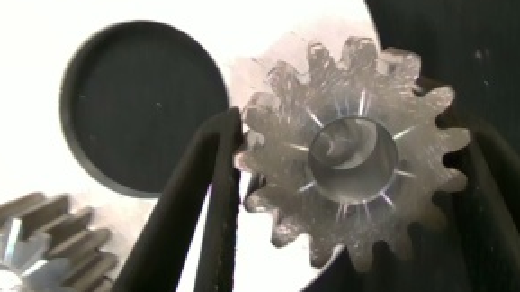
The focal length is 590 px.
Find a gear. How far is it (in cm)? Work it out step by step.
Pixel: (344, 150)
Edges: (344, 246), (362, 38)
Span in pixels = sqrt((362 - 344)^2 + (246 - 38)^2) = 209 px
Real span ≈ 3.7 cm
Depth = focal length * real span / span in pixels = 590 * 3.7 / 209 = 10.4 cm
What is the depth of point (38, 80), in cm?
16.7
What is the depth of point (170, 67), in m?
0.17
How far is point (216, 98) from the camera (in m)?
0.17
